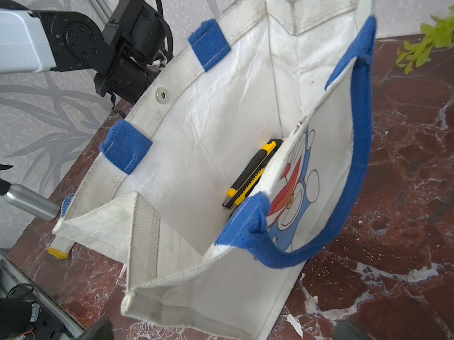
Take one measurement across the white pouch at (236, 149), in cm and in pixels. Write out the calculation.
Real span ≈ 25.6 cm
Edge pixels: (147, 90), (344, 221)
Span in the image = √((344 - 147)² + (221 - 90)²) = 237 px
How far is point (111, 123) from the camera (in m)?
0.710
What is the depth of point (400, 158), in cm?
34.0
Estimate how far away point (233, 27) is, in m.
0.248
